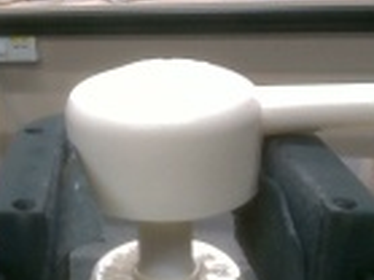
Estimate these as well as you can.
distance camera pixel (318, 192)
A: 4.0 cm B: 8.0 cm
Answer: B
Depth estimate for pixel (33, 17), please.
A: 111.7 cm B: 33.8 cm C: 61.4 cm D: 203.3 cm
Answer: A
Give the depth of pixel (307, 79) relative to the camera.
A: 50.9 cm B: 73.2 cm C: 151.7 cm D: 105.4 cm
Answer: C
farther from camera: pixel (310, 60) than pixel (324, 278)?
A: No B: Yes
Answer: B
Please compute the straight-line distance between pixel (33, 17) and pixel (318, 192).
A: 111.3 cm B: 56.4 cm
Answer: A
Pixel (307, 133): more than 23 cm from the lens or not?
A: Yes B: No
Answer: B
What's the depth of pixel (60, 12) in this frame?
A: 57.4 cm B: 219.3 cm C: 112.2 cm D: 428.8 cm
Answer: C
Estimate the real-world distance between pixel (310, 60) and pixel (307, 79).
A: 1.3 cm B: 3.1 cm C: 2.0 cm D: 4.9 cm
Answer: D
